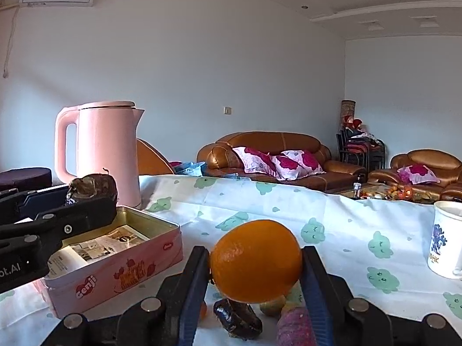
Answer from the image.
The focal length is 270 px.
- To get to the mug at (459, 223), must the pink kettle at (106, 126) move right or left in the picture? Return JSON.
- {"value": "right"}
- With the gripper camera view in mind, would the dimpled round orange at (257, 260) be narrower than 4.9cm? Return JSON.
- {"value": true}
- Answer right or left: where is the purple radish at (296, 341) relative to the mug at (459, 223) in the photo? Return JSON.
- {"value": "left"}
- Relative to the photo, should the purple radish at (296, 341) be pushed down or up so it arrives at the dimpled round orange at (257, 260)? Return JSON.
- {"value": "up"}
- If the pink kettle at (106, 126) stays put, which way does the dimpled round orange at (257, 260) go to reach it, right or left? Return JSON.
- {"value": "left"}
- When the purple radish at (296, 341) is moved over to the dimpled round orange at (257, 260), does it end up farther from the camera or closer to it? Return JSON.
- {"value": "closer"}
